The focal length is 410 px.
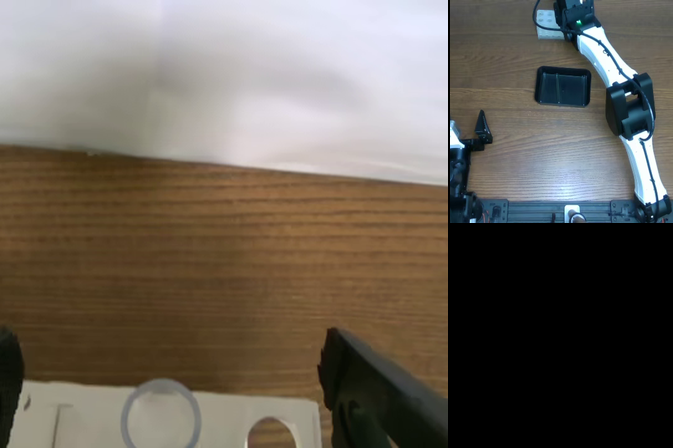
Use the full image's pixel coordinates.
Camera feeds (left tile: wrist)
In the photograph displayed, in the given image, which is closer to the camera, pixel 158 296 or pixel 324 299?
pixel 158 296

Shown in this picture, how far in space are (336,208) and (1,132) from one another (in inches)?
8.57

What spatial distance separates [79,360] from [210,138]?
149 millimetres

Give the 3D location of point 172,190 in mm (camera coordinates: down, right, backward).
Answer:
(-21, -33, -253)

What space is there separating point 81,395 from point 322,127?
197mm

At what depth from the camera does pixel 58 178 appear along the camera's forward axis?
236 millimetres

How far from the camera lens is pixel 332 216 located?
27.5cm

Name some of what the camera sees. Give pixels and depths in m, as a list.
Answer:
- rack (86, 417): 0.183 m
- white wall (172, 75): 0.208 m

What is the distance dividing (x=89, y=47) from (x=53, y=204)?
3.55 inches

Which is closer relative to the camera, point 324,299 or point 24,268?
point 24,268

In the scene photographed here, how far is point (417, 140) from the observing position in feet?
0.869

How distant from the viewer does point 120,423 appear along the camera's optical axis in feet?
0.606

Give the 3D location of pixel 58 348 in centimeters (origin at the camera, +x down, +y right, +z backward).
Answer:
(6.3, -8.3, -19.6)

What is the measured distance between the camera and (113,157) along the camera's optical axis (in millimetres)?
252

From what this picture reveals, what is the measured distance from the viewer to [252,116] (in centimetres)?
23.9

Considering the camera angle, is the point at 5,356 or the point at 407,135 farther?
the point at 407,135

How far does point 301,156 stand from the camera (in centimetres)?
27.3

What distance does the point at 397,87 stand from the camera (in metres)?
0.224
